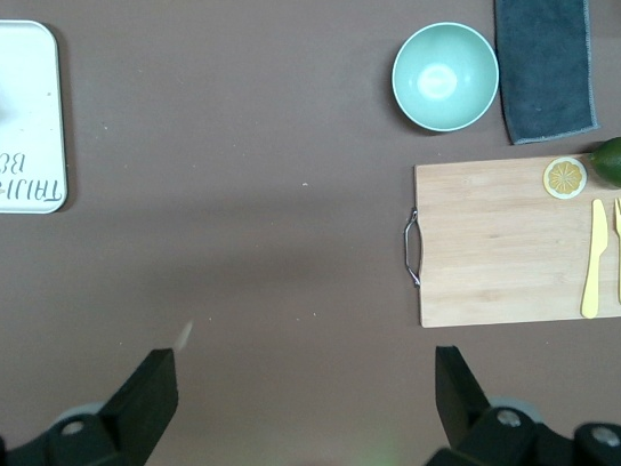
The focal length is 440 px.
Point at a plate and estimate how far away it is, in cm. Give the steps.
Pixel: (17, 175)
Endpoints: (17, 21), (17, 213)
Size in the image = 213 - 21 = 192 px
True size ≈ 26.6 cm
Depth = focal length * true size / size in the image = 440 * 26.6 / 192 = 61.0 cm
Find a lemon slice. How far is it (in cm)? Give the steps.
Pixel: (565, 175)
Endpoints: (543, 178), (586, 178)
Size in the image = 586 - 543 = 43 px
True size ≈ 5.8 cm
Depth = focal length * true size / size in the image = 440 * 5.8 / 43 = 59.3 cm
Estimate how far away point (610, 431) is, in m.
0.095
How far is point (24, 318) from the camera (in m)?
0.657
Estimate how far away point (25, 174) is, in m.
0.623
